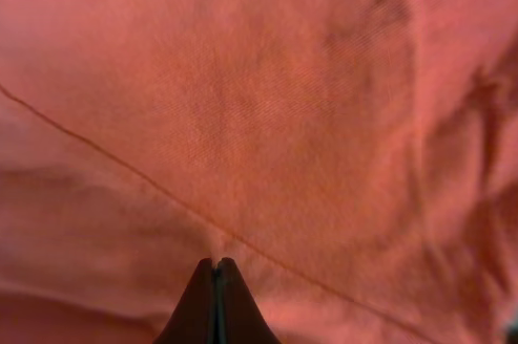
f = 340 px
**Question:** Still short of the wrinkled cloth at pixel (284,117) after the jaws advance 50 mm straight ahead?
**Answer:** no

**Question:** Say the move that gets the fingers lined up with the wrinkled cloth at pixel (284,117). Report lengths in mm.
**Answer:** right 20 mm; up 37 mm

